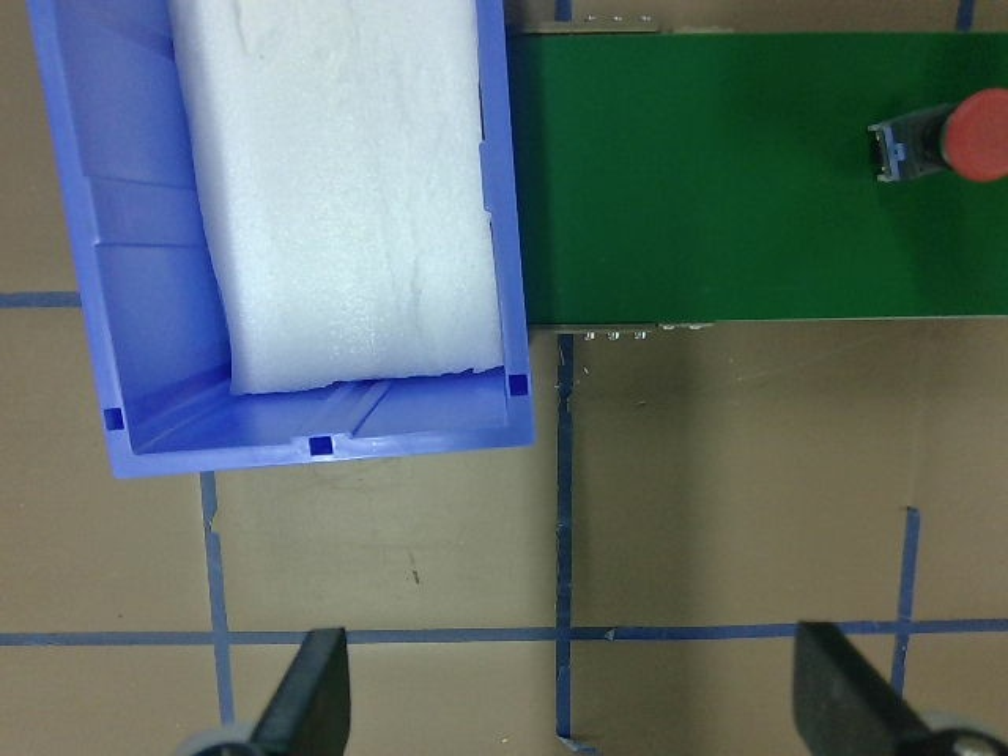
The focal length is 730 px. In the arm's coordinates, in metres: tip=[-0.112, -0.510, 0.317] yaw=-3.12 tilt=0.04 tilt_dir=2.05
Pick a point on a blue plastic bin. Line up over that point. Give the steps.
Blue plastic bin: pixel (174, 418)
Spot straight below the gripper: (531, 448)
Gap right in the picture ≈ -0.184 m
Gap up in the picture ≈ 0.010 m
Picture right, in the arm's axes = (cos(yaw), sin(yaw)) = (cos(-3.12), sin(-3.12)) = (-1.000, -0.022)
Picture up, in the arm's axes = (-sin(yaw), cos(yaw)) = (0.022, -1.000)
Move = gap right × picture right + gap up × picture up = -0.184 × (-1.000, -0.022) + 0.010 × (0.022, -1.000) = (0.184, -0.006) m
Goal = tip + move = (-0.112, -0.510) + (0.184, -0.006) = (0.072, -0.516) m
Distance to move = √(0.184² + (-0.006)²) = 0.184 m
Lined up already (within 0.02 m)? 0.184 ≥ 0.02, so no
